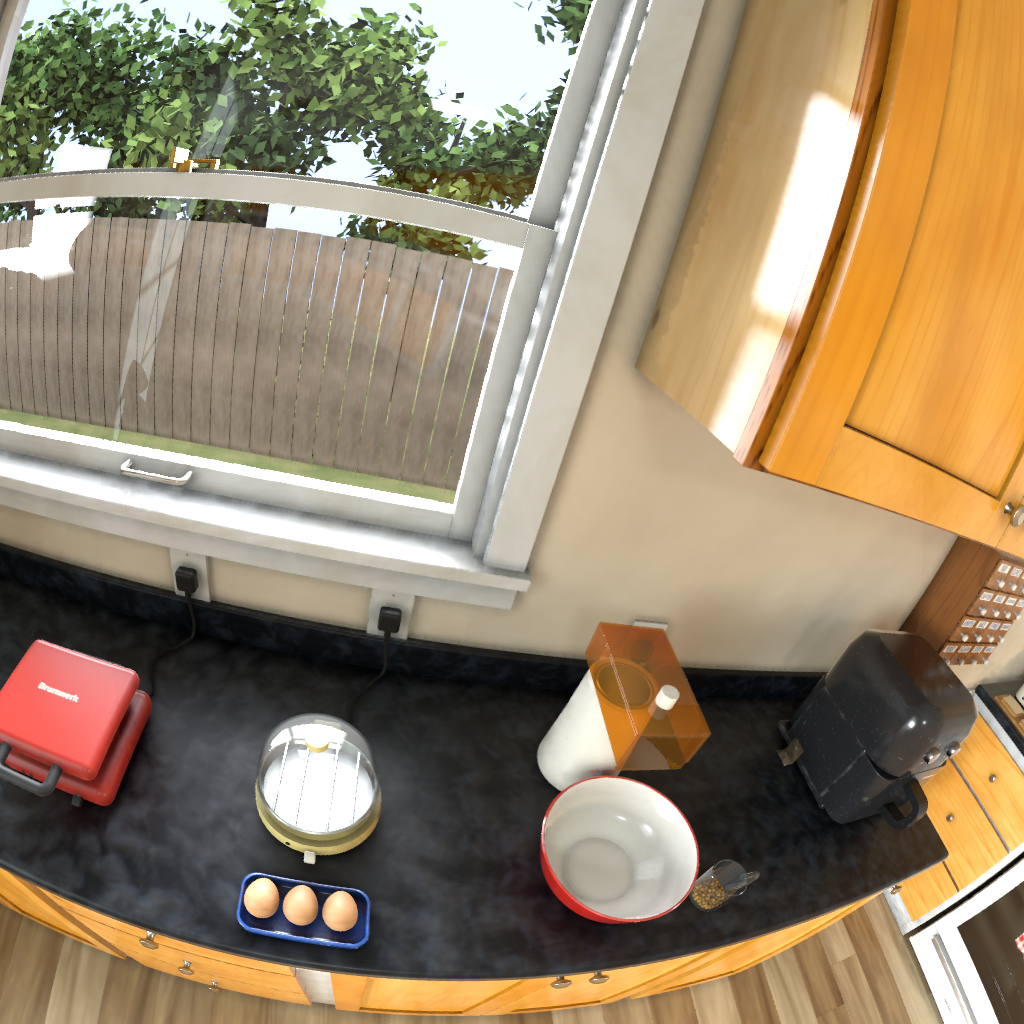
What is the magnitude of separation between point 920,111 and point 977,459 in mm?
371

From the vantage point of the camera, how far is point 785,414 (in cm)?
37.5

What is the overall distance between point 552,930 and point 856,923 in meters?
1.829

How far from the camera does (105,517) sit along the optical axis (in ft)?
2.215

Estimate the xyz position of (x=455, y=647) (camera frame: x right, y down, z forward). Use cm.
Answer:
(-9.7, 23.1, 87.1)

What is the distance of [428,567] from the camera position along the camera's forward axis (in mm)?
754

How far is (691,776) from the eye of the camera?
2.691ft

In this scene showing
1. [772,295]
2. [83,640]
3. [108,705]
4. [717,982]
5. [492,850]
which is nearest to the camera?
[772,295]

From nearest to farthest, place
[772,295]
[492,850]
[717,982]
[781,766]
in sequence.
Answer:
[772,295] < [492,850] < [781,766] < [717,982]

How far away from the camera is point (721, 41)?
1.450 ft

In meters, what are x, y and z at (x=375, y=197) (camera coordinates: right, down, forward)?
(-0.172, -0.396, 0.562)

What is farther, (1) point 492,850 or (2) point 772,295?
(1) point 492,850

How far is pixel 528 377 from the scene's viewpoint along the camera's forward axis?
0.663m

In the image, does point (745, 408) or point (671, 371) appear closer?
point (745, 408)

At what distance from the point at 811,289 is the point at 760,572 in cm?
64.8

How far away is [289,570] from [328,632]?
132 mm

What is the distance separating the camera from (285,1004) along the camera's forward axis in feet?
2.713

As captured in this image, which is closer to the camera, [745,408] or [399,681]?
[745,408]

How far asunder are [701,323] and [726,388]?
0.341ft

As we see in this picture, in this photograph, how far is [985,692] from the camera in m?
1.275

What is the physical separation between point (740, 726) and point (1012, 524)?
2.267 ft

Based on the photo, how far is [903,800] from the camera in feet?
2.454

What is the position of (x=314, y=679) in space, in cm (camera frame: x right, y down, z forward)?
(-33.2, 28.2, 80.9)
